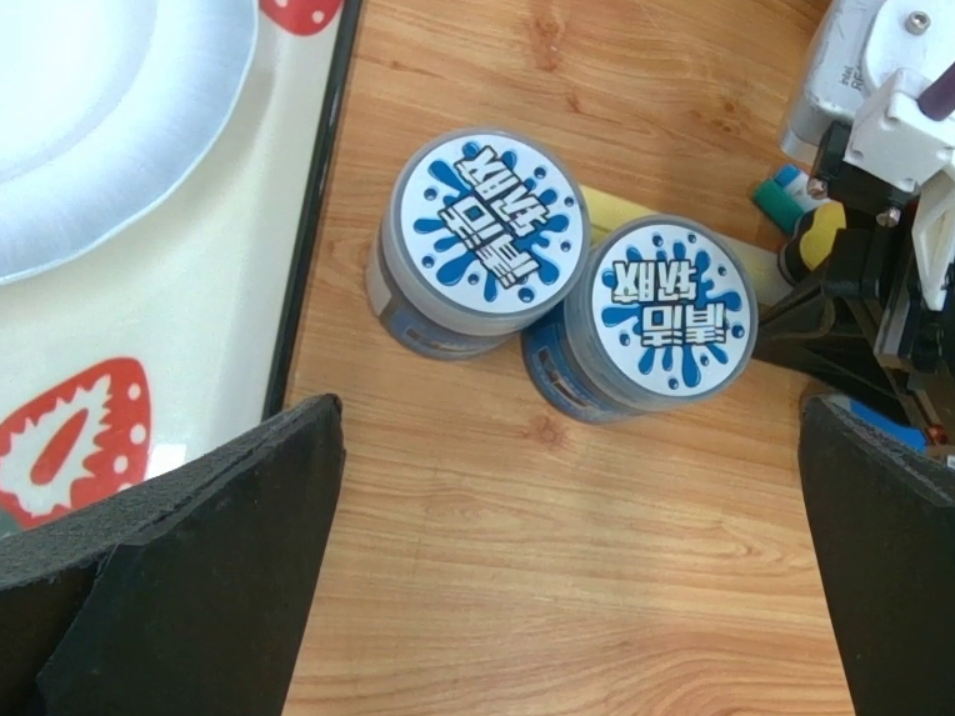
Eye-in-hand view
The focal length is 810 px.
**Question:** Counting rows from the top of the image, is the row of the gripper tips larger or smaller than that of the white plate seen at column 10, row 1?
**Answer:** The row number is larger for the gripper tips.

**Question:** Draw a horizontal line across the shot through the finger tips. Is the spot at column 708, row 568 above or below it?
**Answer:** In the shot, the spot at column 708, row 568 is below the finger tips.

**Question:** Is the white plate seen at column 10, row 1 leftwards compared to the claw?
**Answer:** yes

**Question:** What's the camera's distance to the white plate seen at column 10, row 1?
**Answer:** 26.9 centimetres from the camera.

